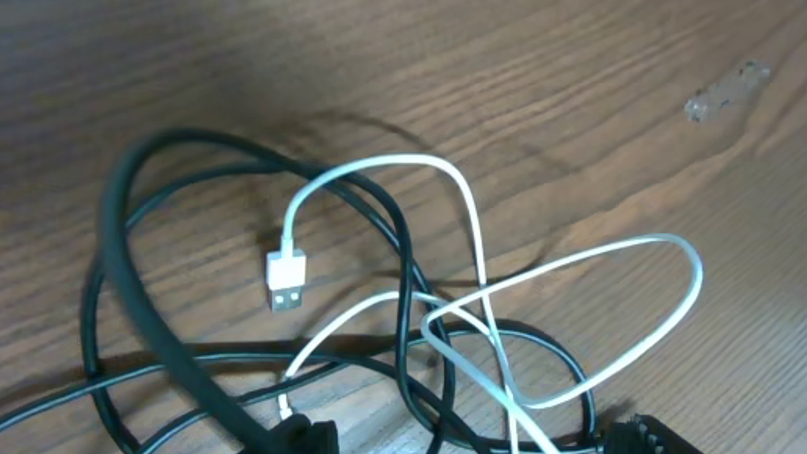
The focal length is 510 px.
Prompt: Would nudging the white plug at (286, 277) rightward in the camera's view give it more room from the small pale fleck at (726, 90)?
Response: no

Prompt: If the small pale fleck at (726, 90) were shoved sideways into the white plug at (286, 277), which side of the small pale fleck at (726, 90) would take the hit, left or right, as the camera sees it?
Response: left

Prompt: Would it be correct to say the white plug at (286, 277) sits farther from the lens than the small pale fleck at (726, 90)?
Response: no

